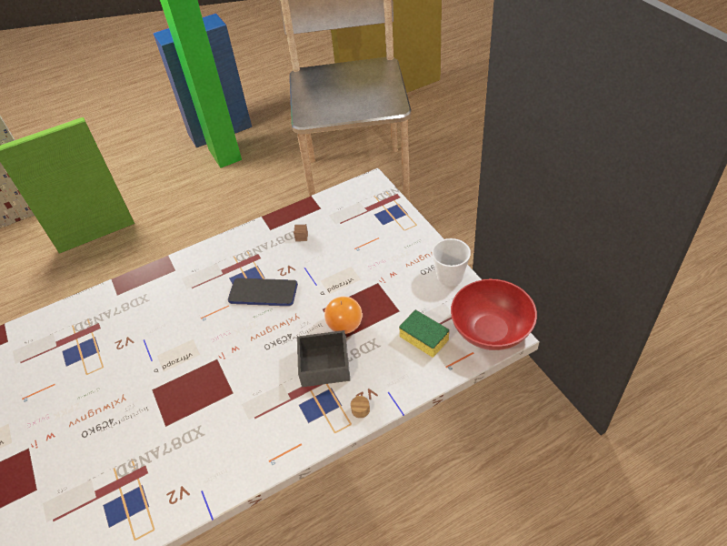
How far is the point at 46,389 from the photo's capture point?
126.5 centimetres

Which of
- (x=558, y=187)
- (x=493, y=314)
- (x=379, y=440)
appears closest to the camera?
(x=493, y=314)

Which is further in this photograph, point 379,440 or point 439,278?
point 379,440

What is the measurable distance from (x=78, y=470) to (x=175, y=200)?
1.776 metres

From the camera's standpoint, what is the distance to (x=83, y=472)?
3.742ft

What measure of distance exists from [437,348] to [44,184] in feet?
5.971

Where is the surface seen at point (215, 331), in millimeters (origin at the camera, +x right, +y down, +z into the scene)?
(-312, 124, 1330)

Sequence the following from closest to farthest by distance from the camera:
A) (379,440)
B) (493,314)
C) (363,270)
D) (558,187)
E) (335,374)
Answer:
(335,374), (493,314), (363,270), (558,187), (379,440)

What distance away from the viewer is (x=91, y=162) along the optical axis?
240.0 cm

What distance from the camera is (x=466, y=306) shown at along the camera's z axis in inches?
50.97

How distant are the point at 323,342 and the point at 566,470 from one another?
97.9cm

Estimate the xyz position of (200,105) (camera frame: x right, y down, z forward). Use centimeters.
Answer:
(-68.1, -70.0, 262.6)

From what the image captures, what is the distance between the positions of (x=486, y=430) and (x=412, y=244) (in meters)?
0.775

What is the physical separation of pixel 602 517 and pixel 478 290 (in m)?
0.879

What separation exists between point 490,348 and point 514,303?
0.138 metres

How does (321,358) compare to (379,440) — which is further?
(379,440)

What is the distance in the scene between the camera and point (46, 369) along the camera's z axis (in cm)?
129.8

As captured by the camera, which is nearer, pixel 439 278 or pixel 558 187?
pixel 439 278

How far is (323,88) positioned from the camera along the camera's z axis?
2.418 meters

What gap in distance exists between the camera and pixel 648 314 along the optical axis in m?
1.461

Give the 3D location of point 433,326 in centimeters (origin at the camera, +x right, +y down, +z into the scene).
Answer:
(14.0, 10.6, 125.0)

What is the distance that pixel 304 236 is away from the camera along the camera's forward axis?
1.474 metres

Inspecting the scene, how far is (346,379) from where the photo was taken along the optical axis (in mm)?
1218
